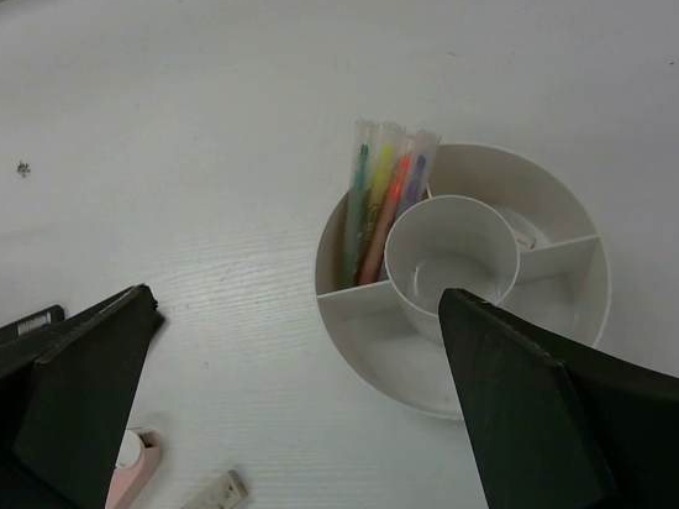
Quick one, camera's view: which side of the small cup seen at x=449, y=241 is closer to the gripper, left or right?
left
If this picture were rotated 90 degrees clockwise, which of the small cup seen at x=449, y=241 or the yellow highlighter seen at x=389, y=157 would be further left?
the small cup
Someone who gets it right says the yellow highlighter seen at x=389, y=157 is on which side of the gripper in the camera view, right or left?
right
